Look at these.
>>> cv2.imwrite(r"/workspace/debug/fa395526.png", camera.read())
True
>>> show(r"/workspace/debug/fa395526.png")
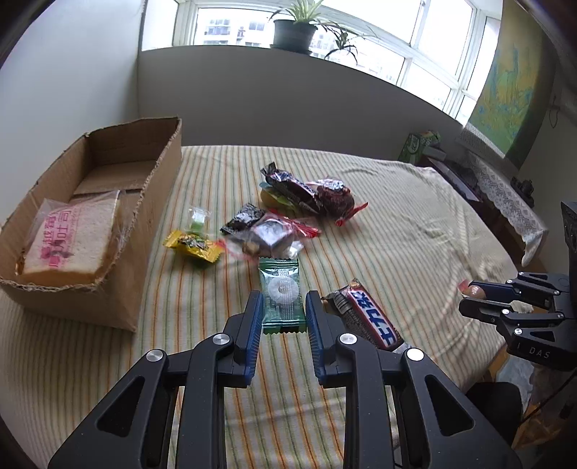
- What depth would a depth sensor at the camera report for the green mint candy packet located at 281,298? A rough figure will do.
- 5 inches
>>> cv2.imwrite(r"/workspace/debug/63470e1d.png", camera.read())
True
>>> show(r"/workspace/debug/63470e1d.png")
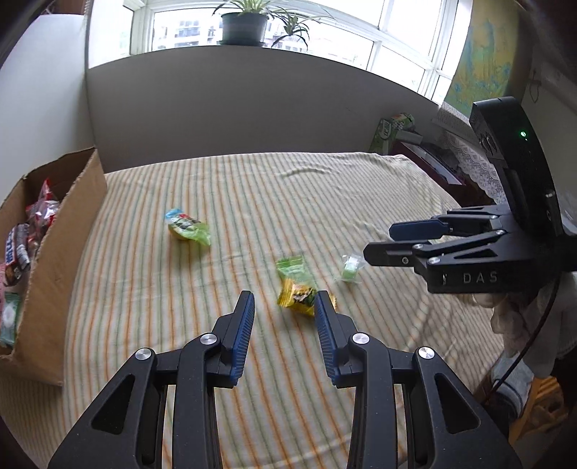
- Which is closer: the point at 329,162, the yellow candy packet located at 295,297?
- The yellow candy packet located at 295,297
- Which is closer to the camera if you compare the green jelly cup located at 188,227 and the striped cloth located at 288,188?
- The green jelly cup
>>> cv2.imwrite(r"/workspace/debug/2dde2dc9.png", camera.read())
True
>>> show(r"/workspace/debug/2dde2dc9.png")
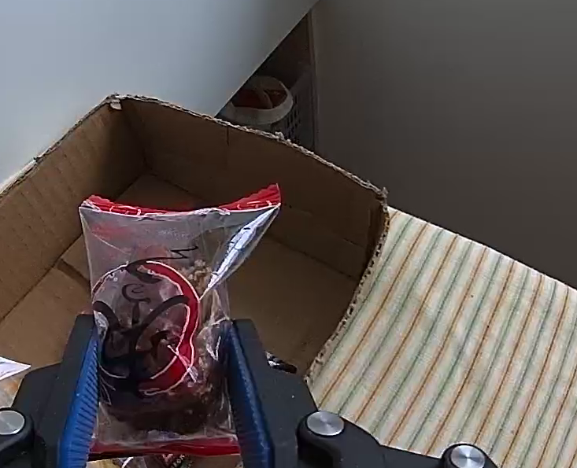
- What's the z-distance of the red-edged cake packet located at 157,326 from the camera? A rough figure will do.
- 4 inches
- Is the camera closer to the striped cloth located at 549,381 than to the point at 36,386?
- No
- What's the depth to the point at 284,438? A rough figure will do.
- 3 inches
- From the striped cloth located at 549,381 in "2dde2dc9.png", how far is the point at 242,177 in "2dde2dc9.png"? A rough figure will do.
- 8 inches
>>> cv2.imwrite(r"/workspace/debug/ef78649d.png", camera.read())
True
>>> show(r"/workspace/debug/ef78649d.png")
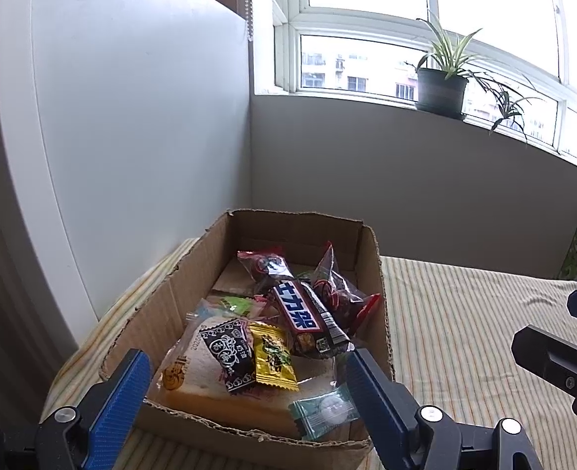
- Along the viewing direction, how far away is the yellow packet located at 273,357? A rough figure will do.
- 7 inches
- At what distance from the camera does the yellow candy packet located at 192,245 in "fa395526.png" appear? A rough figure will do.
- 7 inches
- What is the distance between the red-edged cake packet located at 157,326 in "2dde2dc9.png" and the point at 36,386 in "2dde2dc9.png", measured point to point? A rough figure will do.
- 1 inch
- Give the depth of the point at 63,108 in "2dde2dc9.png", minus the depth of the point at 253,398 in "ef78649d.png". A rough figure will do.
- 6 inches
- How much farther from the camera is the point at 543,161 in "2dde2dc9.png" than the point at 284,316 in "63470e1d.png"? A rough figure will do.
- 19 inches
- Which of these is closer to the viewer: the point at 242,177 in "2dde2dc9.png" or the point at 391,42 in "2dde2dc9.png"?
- The point at 242,177 in "2dde2dc9.png"
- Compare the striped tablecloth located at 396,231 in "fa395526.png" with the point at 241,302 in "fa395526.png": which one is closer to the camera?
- The point at 241,302 in "fa395526.png"
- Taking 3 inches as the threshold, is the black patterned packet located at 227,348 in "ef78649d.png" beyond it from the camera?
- Yes
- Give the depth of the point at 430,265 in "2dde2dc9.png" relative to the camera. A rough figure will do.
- 10 inches
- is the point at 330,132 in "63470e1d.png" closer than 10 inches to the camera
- No
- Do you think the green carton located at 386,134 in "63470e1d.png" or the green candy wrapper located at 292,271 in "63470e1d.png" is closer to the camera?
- The green candy wrapper
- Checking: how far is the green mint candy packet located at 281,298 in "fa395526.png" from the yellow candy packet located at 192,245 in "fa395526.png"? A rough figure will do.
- 4 inches
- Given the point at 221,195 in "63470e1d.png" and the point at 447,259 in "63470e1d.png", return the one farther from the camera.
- The point at 221,195 in "63470e1d.png"
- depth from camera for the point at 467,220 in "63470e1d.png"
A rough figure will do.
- 6 inches
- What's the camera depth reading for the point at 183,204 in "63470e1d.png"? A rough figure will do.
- 9 inches
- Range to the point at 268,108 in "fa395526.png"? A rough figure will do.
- 26 inches
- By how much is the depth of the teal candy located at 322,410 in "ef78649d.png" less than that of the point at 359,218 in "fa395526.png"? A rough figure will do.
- 4 inches
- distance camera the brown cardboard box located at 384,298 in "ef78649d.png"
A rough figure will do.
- 9 inches
